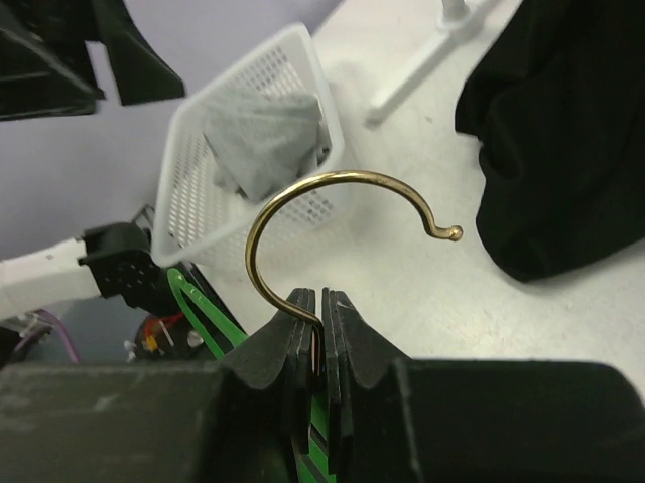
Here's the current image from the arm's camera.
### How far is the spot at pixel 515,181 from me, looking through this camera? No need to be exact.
304 millimeters

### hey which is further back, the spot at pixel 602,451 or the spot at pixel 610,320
the spot at pixel 610,320

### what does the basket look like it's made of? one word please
plastic

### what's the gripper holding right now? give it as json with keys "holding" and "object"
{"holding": true, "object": "green clothes hanger with a gold hook"}

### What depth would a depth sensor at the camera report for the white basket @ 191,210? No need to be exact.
565 millimeters

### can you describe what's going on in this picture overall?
a dark gripper is holding a green clothes hanger by its gold metal hook, above a white surface. there's a white basket with a grey cloth in it, and some black fabric lies on the right. part of another robot arm with black and white parts shows on the left.

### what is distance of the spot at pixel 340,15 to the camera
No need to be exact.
764 millimeters

